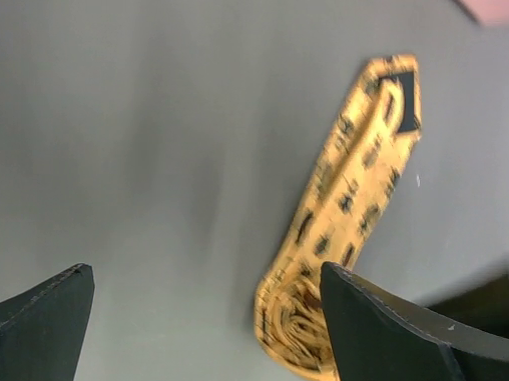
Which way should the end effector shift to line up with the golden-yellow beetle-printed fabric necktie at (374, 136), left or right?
right
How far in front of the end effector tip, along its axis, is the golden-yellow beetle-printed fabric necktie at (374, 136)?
Still 5.5in.
